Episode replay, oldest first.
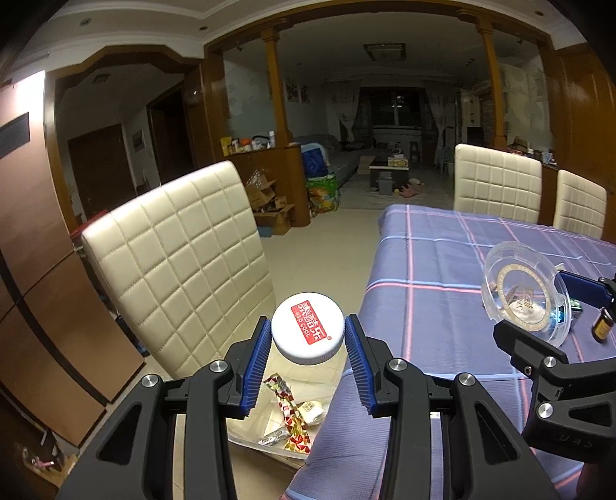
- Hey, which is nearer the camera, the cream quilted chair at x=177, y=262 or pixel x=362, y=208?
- the cream quilted chair at x=177, y=262
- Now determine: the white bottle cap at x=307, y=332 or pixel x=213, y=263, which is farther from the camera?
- pixel x=213, y=263
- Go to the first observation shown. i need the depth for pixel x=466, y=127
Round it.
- about 330 cm
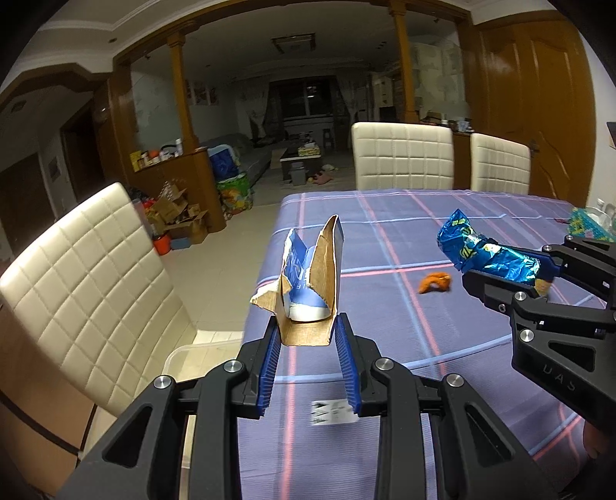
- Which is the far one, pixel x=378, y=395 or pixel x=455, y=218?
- pixel x=455, y=218
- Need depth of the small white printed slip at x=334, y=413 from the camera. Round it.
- about 19 cm
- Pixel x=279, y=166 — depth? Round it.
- about 433 cm
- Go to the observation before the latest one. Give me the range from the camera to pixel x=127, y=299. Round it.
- about 30 cm
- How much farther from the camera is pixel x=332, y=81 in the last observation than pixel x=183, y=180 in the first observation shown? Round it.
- 418 cm
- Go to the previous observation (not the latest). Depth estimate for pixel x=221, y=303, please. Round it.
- about 52 cm
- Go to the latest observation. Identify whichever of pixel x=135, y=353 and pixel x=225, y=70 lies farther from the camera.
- pixel x=225, y=70
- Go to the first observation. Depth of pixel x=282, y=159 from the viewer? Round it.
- about 218 cm
